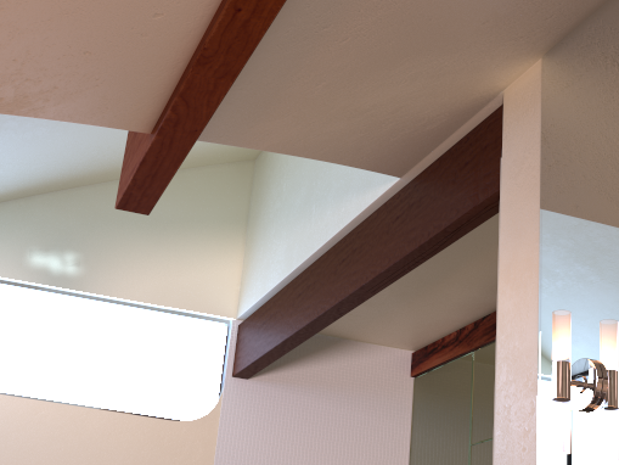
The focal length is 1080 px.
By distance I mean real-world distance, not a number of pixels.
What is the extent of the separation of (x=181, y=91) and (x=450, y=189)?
1.33 metres

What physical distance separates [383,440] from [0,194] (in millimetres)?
2385

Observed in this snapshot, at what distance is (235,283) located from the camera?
580 centimetres

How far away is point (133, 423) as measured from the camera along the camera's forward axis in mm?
5308

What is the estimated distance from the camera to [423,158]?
3.78 m

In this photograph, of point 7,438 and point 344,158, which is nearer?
point 344,158

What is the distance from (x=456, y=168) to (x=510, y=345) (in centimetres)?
82

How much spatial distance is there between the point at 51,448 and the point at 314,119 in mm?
2781

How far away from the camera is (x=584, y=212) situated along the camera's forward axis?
269 centimetres

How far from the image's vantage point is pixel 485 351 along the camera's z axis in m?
5.25

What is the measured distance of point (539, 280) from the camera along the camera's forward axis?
2804 millimetres

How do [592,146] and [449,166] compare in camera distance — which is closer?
[592,146]

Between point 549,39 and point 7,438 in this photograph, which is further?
point 7,438

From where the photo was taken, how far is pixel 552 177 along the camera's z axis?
2.88 metres

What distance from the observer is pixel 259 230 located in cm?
569

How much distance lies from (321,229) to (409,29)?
82.2 inches

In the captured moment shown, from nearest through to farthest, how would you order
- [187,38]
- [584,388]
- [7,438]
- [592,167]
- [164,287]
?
[187,38], [584,388], [592,167], [7,438], [164,287]

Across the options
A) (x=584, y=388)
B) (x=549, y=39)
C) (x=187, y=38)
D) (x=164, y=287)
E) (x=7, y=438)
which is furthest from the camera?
(x=164, y=287)

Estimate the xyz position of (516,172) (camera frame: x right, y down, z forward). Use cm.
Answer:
(58, -17, 311)

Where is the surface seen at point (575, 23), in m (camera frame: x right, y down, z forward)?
(0.70, -0.55, 2.97)

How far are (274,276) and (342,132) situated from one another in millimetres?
2057

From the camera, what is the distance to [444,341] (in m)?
5.65

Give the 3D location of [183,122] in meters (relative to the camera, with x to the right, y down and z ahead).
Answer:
(-0.30, -0.26, 2.58)
